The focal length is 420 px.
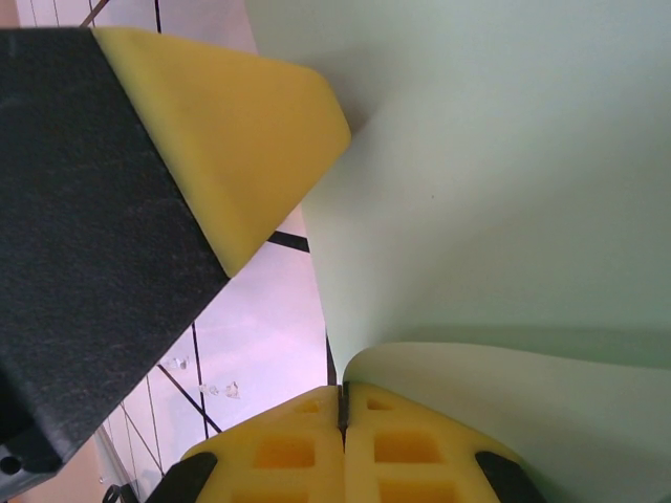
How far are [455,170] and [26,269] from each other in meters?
0.066

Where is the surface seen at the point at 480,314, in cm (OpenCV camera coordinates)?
(2.6, 1.1, 7.4)

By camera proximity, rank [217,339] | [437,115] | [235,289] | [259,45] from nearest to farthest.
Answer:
[437,115], [259,45], [235,289], [217,339]

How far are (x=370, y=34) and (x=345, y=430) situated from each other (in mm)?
74

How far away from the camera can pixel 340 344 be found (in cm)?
10.7

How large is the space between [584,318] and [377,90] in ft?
0.182

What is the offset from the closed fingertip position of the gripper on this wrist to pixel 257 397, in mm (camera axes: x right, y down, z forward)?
(-31, 18, 59)

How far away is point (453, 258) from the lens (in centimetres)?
7.6

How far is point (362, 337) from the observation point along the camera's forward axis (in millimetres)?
100

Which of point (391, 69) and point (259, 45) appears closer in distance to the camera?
point (391, 69)

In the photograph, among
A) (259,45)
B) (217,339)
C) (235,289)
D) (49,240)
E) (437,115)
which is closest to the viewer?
(49,240)

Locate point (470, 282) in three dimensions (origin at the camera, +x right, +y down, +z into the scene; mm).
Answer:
(24, 5, 75)

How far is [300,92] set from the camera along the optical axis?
7.0 centimetres

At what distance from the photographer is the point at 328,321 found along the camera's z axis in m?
0.110

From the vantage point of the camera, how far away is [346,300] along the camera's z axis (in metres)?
0.102

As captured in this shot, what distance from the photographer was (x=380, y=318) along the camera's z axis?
9.4cm

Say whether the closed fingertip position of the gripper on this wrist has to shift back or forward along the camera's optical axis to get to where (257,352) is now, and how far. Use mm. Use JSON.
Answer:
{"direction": "forward", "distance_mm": 53}

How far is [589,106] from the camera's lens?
55mm

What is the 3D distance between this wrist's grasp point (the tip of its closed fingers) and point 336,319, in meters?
0.023

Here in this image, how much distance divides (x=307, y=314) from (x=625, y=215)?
8.1cm

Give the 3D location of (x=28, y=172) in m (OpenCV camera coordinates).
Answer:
(-0.037, -0.010, 0.050)

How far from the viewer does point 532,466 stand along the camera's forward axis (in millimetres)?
70

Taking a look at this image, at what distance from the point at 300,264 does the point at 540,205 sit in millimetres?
67

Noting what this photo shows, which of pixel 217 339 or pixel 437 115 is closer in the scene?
pixel 437 115

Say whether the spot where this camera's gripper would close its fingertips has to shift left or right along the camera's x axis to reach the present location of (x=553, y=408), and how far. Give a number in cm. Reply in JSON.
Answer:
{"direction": "right", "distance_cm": 3.3}

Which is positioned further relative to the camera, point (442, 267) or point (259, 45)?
point (259, 45)
